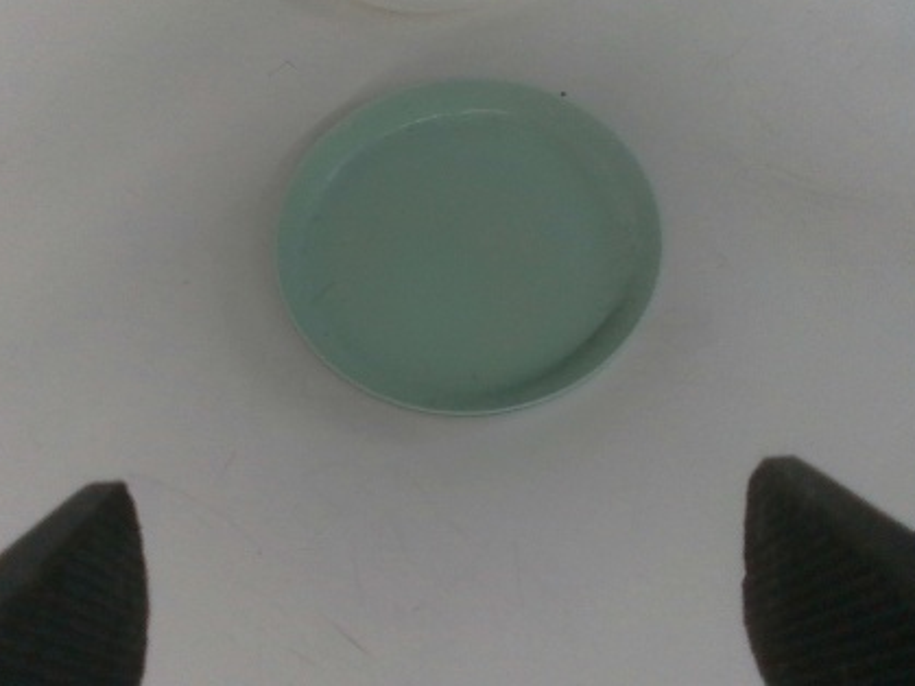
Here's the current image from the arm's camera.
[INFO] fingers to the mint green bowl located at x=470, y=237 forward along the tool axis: 385 mm
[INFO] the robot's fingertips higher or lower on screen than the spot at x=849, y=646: higher
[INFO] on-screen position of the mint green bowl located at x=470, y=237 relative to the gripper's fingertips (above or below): above
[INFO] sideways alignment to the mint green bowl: 23 mm right
